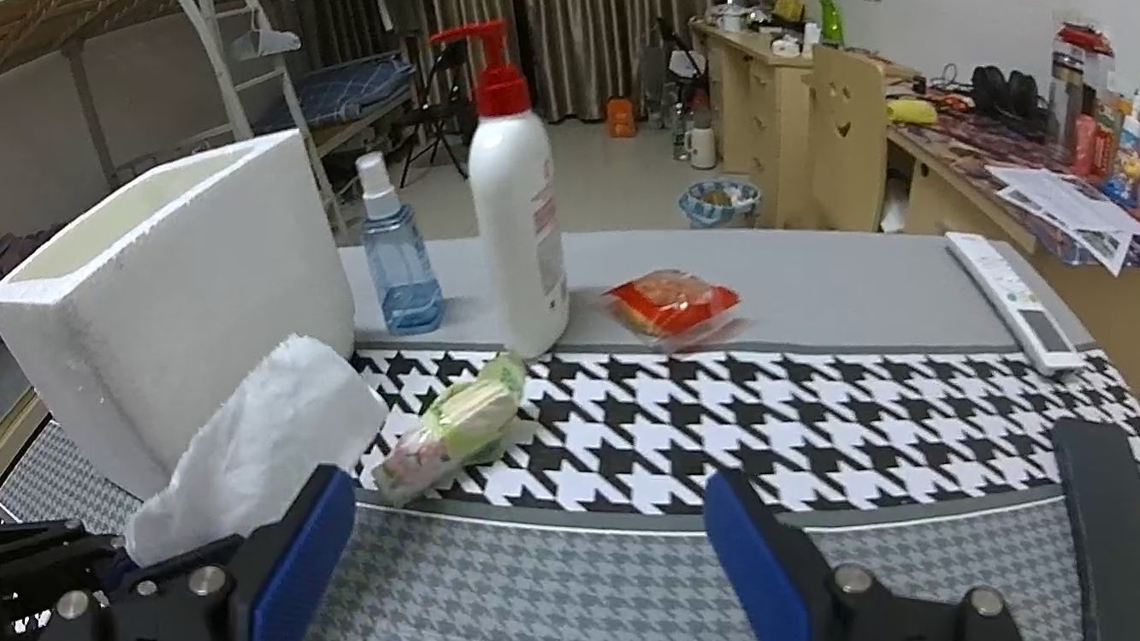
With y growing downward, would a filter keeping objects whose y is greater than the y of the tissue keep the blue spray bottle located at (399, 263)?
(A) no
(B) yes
A
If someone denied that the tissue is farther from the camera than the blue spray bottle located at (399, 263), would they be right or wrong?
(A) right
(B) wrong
A
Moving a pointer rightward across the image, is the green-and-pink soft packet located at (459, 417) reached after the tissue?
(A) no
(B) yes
B
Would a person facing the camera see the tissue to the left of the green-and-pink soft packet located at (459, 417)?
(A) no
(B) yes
A
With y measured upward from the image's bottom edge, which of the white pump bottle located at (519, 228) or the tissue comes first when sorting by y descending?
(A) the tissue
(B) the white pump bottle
B
